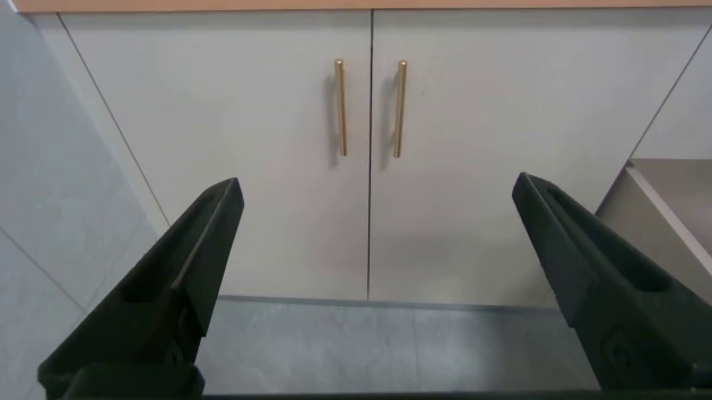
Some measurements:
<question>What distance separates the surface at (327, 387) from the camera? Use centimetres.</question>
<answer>88.3 cm.</answer>
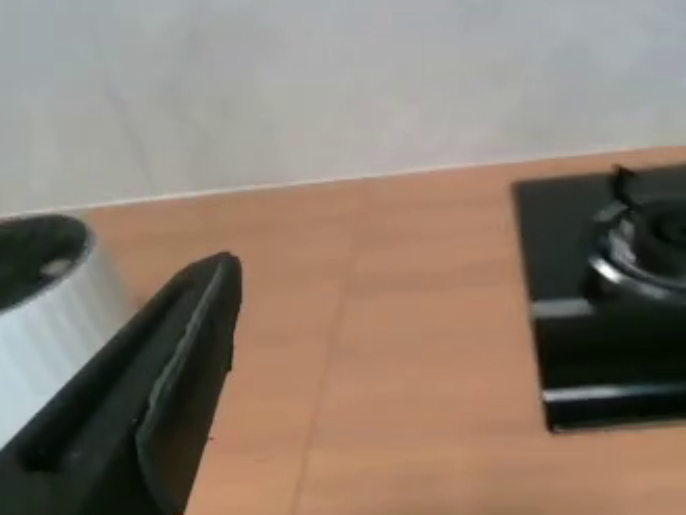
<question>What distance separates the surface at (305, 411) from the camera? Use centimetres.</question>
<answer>55.0 cm.</answer>
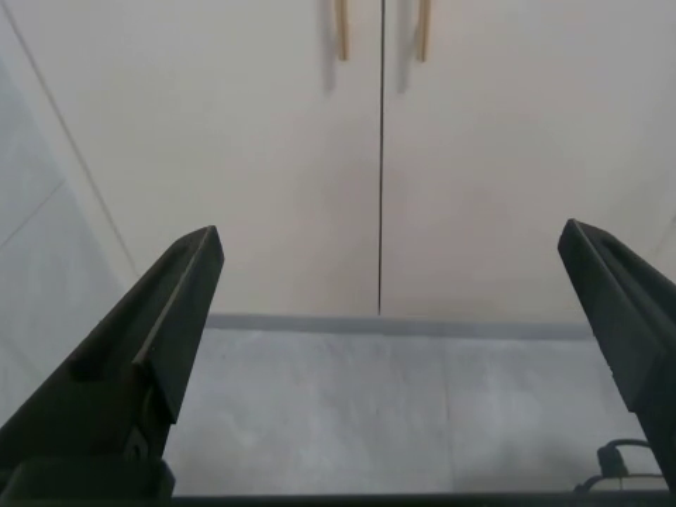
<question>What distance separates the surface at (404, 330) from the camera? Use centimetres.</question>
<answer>93.2 cm.</answer>
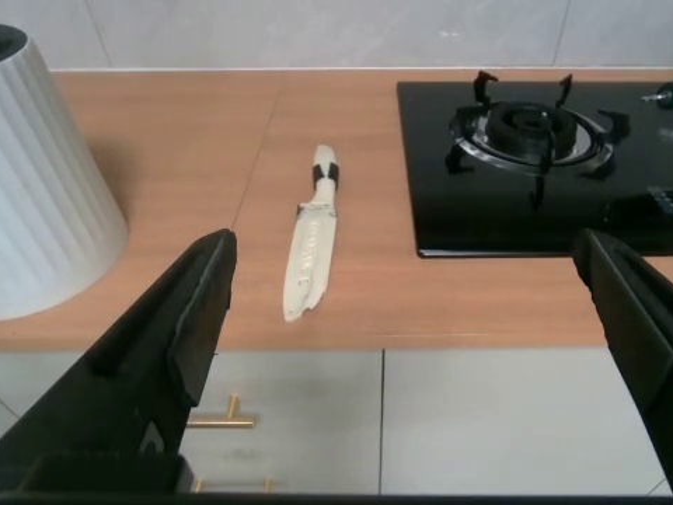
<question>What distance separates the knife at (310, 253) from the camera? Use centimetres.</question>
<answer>41.9 cm.</answer>
